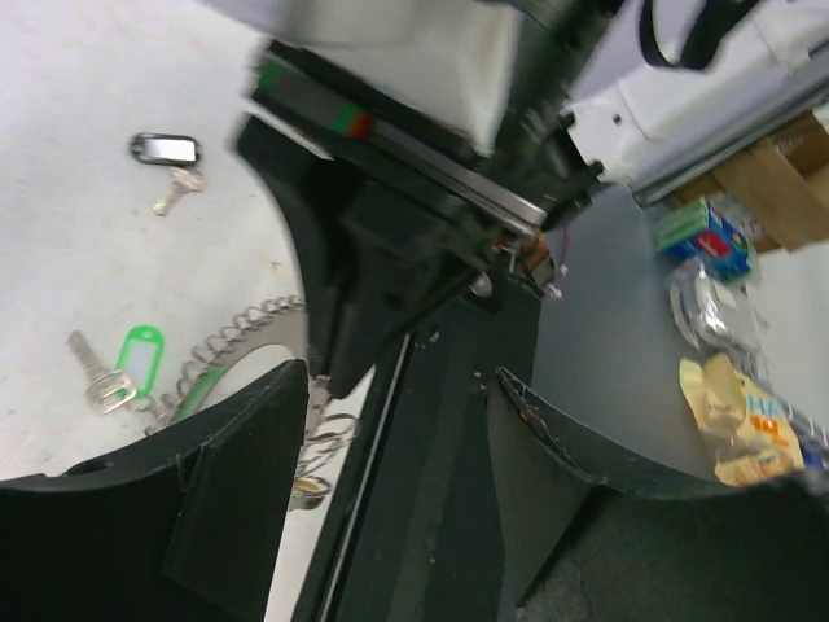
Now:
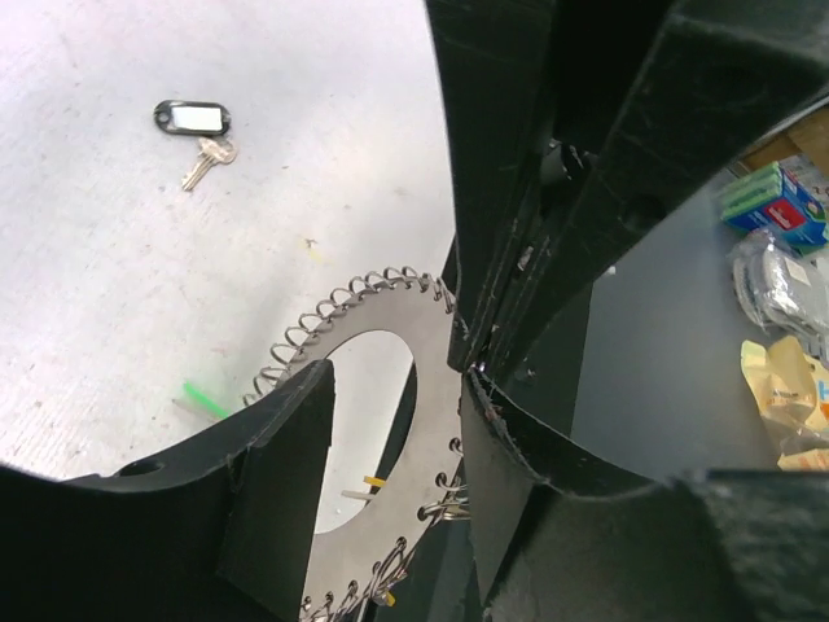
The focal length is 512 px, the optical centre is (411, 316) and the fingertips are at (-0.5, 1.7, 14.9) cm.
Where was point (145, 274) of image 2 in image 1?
[117, 291]
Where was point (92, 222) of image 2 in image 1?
[68, 242]
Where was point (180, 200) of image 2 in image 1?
[153, 224]
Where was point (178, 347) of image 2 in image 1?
[145, 358]
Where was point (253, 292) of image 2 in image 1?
[220, 309]
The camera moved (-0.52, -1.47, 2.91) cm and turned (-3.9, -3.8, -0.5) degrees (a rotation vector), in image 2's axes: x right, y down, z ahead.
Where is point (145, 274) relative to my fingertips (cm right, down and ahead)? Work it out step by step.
In image 1: (117, 291)
Lens distortion: small
Without the rotation = (117, 291) rotated by (3.9, 3.8, 0.5) degrees = (159, 255)
Parallax in y = 255 - 274 = -19 px
Pixels from centre = 255 - 316 = -61 px
Depth = (focal length · move down - pixels from centre · move ahead) / parallax = (512 · (-1.47) - (-61) · 2.91) / (-19) = (-752.64 - (-177.51)) / (-19) = -575.13 / (-19) = 30.3 cm
Right of the camera ≈ -15.9 cm
Down from the camera ≈ -2.6 cm
From the fingertips = (right, down, depth) - fingertips = (-15.9, -2.6, 30.3) - (-0.5, 1.7, 14.9) = (-15.4, -4.3, 15.4) cm
Would the fingertips close on that exact spot? no
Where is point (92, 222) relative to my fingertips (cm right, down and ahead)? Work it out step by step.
In image 1: (68, 242)
Lens distortion: small
Without the rotation = (68, 242) rotated by (3.9, 3.8, 0.5) degrees = (112, 207)
Parallax in x = 112 - 92 = 20 px
Pixels from centre = 112 - 411 = -299 px
Depth = (focal length · move right - pixels from centre · move ahead) / parallax = (512 · (-0.52) - (-299) · 2.91) / 20 = (-266.24 - (-870.09)) / 20 = 603.85 / 20 = 30.2 cm
Right of the camera ≈ -19.1 cm
Down from the camera ≈ -5.7 cm
From the fingertips = (right, down, depth) - fingertips = (-19.1, -5.7, 30.2) - (-0.5, 1.7, 14.9) = (-18.6, -7.4, 15.3) cm
Would the fingertips close on that exact spot? no
